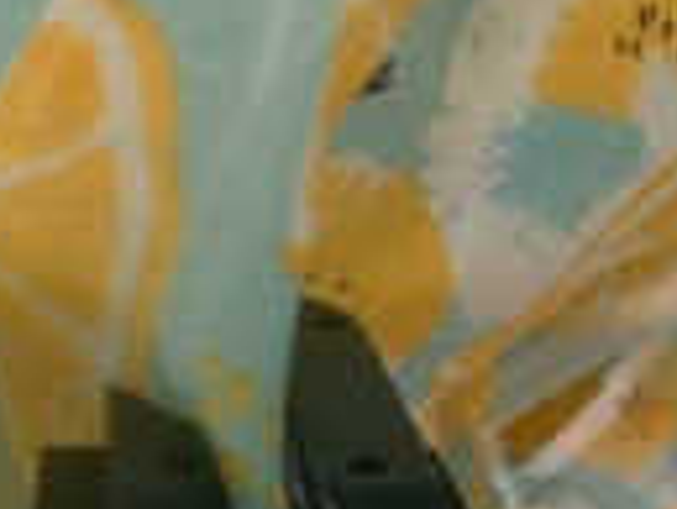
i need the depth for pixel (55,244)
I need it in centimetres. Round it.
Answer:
9 cm
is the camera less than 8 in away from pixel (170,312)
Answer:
Yes
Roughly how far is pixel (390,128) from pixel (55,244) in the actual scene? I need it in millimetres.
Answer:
66 mm
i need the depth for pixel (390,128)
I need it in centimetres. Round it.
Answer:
15 cm
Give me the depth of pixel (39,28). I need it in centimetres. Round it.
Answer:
9 cm
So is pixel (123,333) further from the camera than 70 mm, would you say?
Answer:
Yes
